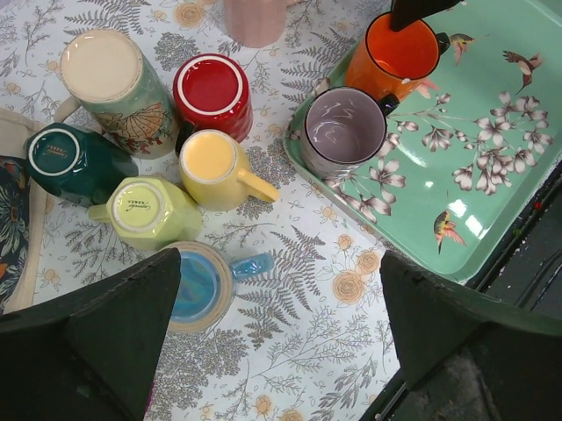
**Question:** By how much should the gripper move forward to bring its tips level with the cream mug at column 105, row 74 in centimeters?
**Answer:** 21 cm

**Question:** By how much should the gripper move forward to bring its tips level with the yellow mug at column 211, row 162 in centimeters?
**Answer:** 17 cm

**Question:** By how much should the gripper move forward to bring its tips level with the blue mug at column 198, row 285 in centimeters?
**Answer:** 7 cm

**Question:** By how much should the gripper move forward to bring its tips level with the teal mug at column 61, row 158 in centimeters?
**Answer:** 16 cm

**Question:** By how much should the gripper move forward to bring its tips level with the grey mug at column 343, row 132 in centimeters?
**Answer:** 29 cm

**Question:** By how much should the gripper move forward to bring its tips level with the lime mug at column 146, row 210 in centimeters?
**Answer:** 13 cm

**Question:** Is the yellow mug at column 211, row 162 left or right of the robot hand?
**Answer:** Left

